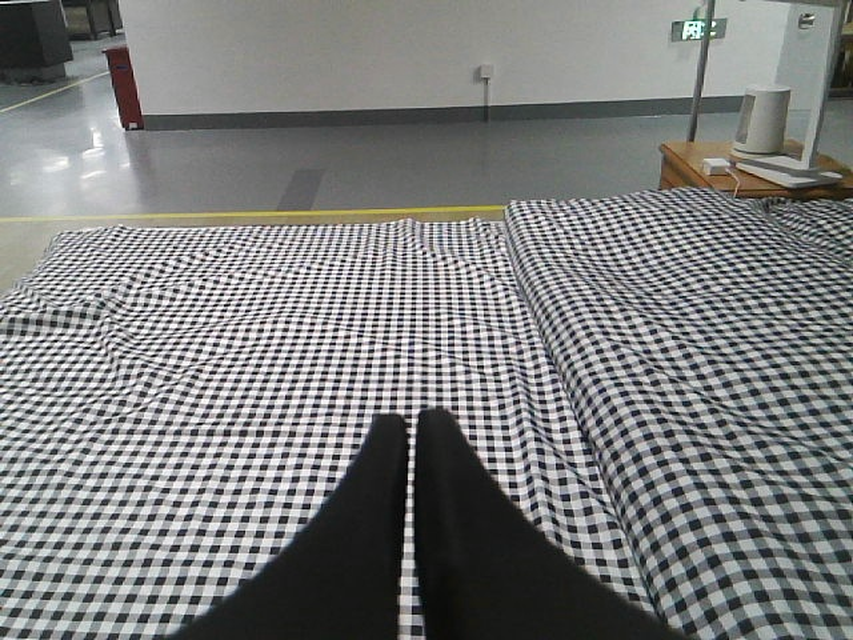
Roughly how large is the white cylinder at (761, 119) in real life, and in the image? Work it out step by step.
True size ≈ 18.2 cm
Endpoints: (756, 154), (767, 85)
Apparent size = sqrt((767 - 756)^2 + (154 - 85)^2) = 70 px
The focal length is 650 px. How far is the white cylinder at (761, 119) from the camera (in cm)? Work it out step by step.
Depth = focal length * true size / apparent size = 650 * 18.2 / 70 = 169.0 cm
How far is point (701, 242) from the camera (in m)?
1.13
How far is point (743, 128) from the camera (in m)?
1.84
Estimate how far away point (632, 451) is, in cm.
68.9
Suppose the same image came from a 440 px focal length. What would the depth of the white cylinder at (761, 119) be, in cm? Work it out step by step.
Depth = focal length * true size / apparent size = 440 * 18.2 / 70 = 114.4 cm
